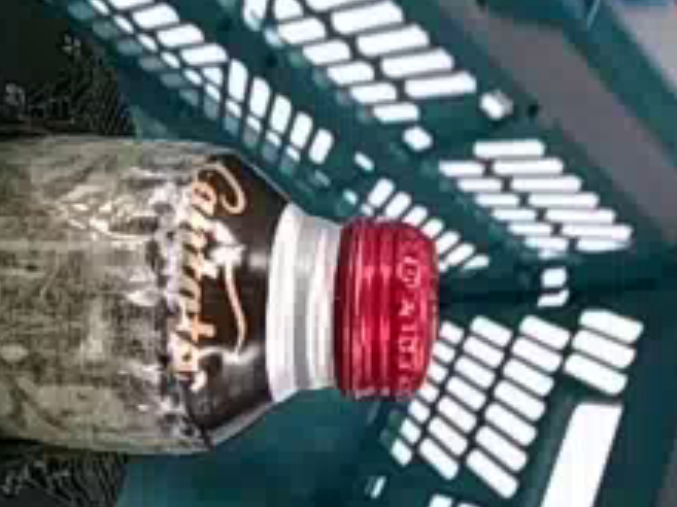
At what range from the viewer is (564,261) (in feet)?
1.157

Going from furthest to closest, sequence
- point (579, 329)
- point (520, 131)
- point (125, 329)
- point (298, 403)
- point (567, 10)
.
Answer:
1. point (298, 403)
2. point (579, 329)
3. point (520, 131)
4. point (567, 10)
5. point (125, 329)

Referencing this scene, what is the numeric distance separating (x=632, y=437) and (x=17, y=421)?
0.242 metres

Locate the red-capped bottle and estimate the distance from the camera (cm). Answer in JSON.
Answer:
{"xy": [32, 292], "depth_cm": 14.4}

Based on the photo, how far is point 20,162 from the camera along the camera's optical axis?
158 mm

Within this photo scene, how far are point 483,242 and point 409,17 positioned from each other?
165mm

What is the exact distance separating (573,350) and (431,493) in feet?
0.373

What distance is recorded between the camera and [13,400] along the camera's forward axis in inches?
5.82

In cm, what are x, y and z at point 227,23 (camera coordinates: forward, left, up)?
(30.4, 4.9, 10.1)

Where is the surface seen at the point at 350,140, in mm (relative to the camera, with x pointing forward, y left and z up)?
(345, -7, 57)

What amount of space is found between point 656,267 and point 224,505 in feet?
0.905

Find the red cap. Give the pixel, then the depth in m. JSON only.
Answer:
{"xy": [387, 304], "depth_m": 0.146}

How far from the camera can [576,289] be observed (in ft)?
1.192

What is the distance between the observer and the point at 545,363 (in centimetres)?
35.3

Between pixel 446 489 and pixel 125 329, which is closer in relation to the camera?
pixel 125 329

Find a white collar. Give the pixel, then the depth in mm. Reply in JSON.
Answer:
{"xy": [301, 301], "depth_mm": 147}

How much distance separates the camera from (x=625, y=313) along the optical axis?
1.062 ft

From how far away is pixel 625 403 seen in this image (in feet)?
0.963

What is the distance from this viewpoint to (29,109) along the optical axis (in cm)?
15.5

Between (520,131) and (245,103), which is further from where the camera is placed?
(245,103)
